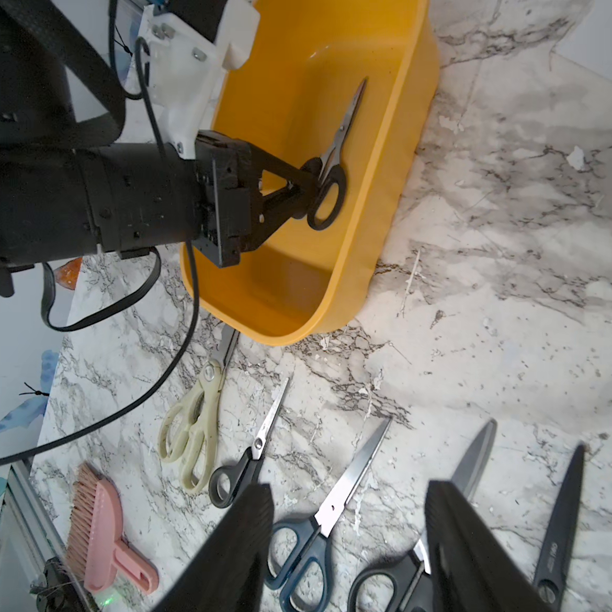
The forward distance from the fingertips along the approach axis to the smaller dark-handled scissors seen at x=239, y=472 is 15 cm.
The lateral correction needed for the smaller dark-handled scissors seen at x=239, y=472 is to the left.
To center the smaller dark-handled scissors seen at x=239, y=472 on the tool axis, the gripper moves 9 cm left and 17 cm down.
